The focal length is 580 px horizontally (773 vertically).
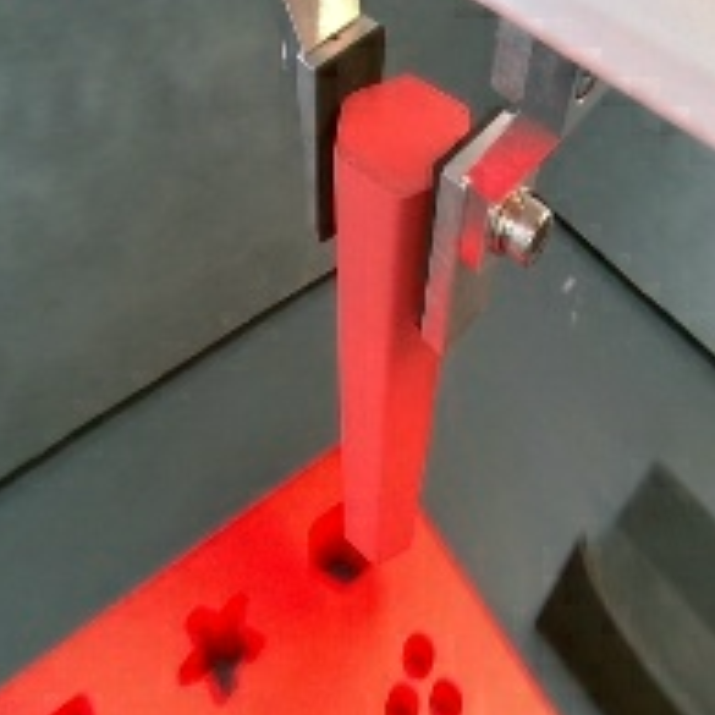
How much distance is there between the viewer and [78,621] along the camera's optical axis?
31.9 cm

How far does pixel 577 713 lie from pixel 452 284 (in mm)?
257

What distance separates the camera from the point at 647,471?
38.7 cm

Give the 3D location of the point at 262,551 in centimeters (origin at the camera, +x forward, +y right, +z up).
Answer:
(29.3, -4.9, -7.5)

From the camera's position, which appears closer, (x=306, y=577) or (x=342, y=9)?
(x=342, y=9)

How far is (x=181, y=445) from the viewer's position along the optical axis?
382 millimetres

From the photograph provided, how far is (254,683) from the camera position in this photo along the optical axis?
0.851ft

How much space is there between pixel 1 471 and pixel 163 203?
16.6 cm

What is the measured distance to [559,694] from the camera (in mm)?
310

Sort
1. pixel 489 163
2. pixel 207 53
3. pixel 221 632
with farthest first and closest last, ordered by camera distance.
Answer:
pixel 207 53 → pixel 221 632 → pixel 489 163

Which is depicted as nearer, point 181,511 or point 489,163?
point 489,163

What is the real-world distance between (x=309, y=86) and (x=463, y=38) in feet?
1.49

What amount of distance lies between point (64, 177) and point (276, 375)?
16.8 centimetres

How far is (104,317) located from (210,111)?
13.2cm

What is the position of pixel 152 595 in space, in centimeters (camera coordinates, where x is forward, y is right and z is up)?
(27.9, -10.1, -8.8)

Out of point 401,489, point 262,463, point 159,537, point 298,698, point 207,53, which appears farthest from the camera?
point 207,53

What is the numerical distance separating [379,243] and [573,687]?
266 millimetres

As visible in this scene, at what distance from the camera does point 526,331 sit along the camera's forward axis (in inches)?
17.65

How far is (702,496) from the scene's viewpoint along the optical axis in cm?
37.9

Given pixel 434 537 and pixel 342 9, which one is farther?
pixel 434 537

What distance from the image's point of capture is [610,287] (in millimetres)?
478

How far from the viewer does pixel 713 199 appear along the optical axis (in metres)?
0.45

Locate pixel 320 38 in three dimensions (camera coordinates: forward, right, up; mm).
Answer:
(125, -8, 52)
